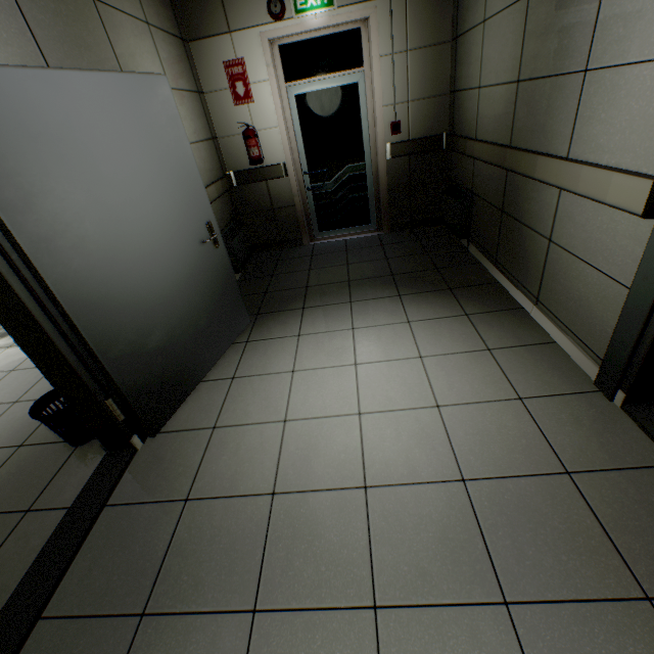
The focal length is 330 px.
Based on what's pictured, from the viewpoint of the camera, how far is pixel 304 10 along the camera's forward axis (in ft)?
11.9

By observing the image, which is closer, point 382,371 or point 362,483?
point 362,483

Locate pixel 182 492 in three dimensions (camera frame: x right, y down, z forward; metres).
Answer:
(-0.83, 0.95, 1.88)

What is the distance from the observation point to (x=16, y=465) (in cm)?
225

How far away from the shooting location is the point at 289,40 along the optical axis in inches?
153

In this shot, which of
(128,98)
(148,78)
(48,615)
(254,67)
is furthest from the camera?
(254,67)

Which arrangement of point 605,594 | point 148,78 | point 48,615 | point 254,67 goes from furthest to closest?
point 254,67
point 148,78
point 48,615
point 605,594

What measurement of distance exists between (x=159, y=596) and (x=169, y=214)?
2190 mm

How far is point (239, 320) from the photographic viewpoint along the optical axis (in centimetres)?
314

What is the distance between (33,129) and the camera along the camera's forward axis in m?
1.52

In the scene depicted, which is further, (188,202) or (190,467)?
(188,202)

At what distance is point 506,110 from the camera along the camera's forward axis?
108 inches

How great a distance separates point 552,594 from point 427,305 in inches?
87.6

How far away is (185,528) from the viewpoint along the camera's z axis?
1.70m

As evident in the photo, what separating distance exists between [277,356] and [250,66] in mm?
3589

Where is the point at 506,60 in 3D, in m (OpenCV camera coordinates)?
(1.45, -2.15, 2.64)

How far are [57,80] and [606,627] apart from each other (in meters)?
3.28

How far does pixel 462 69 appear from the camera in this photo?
3.55 m

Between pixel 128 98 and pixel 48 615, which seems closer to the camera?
pixel 48 615

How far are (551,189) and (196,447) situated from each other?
2.97 metres

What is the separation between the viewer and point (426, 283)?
3.46 meters

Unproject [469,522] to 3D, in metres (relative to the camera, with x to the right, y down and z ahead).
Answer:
(0.66, 0.90, 1.50)

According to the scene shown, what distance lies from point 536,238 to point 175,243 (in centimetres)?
271
